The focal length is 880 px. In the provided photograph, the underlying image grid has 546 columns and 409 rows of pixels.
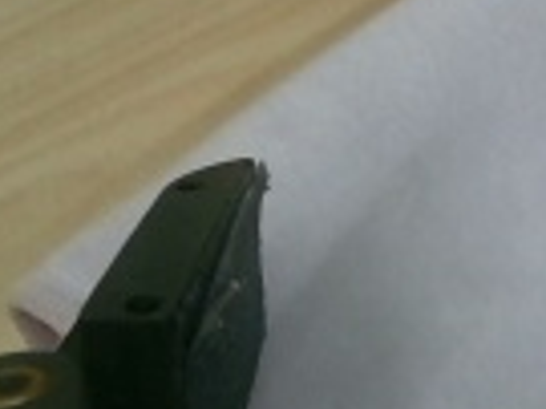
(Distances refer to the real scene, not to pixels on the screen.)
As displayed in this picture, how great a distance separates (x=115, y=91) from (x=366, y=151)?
4.7 centimetres

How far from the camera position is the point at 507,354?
0.474 feet

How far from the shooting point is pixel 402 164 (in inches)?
6.37

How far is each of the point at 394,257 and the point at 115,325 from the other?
8.5cm

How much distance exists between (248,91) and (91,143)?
0.031 metres

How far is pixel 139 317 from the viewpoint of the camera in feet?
0.237

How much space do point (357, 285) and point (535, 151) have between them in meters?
0.053

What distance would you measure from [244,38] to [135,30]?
0.021 m

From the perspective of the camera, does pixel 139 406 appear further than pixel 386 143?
No

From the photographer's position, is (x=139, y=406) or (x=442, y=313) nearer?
(x=139, y=406)

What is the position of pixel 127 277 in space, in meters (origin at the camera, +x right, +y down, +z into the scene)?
(-0.012, 0.006, 0.079)

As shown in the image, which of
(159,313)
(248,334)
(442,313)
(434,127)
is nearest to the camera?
(159,313)

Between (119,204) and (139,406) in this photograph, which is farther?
(119,204)

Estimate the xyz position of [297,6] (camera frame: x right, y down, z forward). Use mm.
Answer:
(5, -42, 183)

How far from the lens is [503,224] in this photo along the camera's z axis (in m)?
0.161

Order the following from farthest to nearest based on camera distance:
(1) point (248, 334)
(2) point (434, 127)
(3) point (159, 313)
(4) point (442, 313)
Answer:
(2) point (434, 127) → (4) point (442, 313) → (1) point (248, 334) → (3) point (159, 313)

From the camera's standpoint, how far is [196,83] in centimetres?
16.9

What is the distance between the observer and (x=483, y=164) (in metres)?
0.166

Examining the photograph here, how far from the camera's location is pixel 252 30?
0.178 metres

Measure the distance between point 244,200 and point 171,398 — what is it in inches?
1.09

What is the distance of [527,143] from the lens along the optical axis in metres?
0.171

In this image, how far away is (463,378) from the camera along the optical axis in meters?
0.138

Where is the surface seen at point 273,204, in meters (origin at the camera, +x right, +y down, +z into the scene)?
(0.000, 0.000, 0.147)
